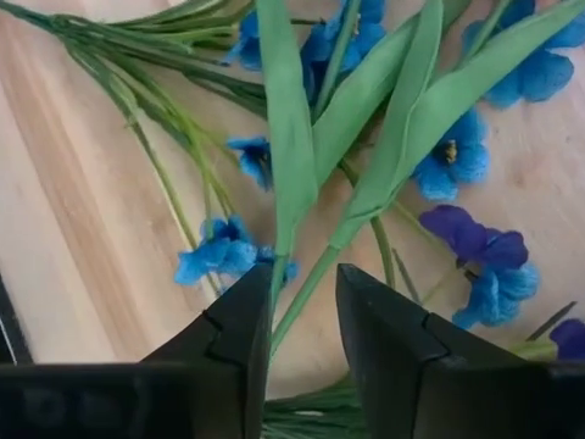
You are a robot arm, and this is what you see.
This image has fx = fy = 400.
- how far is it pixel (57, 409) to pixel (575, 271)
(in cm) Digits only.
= 15.9
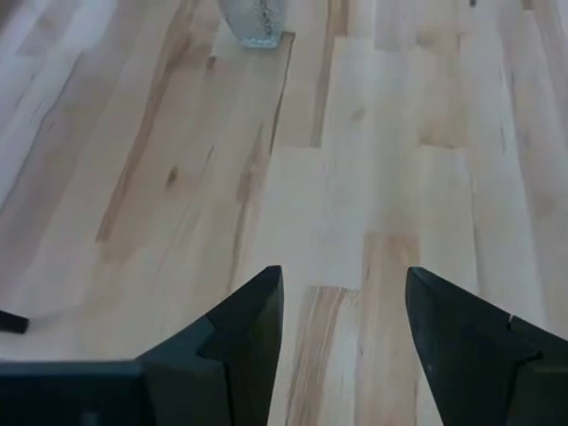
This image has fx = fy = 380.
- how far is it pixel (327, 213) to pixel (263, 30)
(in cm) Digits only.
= 21.4
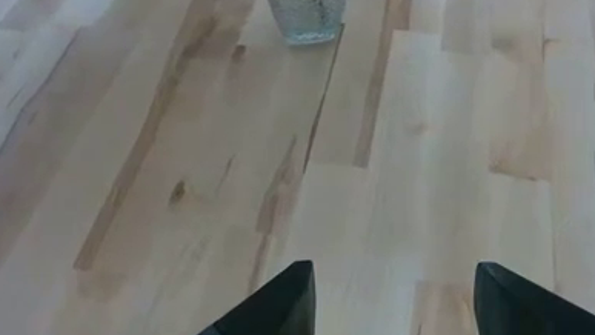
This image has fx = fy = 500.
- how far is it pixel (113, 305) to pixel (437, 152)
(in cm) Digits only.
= 24.3
